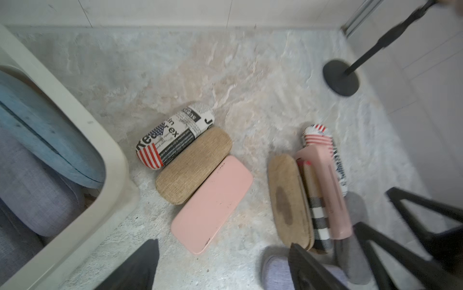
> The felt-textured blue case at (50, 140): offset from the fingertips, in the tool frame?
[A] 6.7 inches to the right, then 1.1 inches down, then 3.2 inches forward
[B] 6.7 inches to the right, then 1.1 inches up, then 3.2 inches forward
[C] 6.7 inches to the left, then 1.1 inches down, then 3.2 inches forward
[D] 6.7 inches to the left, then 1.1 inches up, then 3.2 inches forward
[D] 6.7 inches to the left, then 1.1 inches up, then 3.2 inches forward
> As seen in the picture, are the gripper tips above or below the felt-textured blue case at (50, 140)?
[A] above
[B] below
[B] below
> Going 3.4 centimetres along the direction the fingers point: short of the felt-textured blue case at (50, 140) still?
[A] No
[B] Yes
[B] Yes
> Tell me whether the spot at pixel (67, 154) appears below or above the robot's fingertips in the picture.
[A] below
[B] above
[B] above
